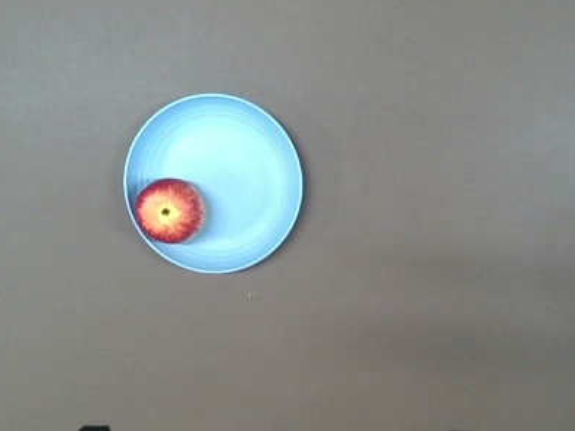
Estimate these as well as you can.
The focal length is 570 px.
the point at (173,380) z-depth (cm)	68
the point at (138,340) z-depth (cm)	68
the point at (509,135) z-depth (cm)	65
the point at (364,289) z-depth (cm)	67
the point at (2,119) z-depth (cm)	66
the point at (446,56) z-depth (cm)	64
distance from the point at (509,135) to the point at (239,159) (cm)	31
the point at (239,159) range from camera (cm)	65
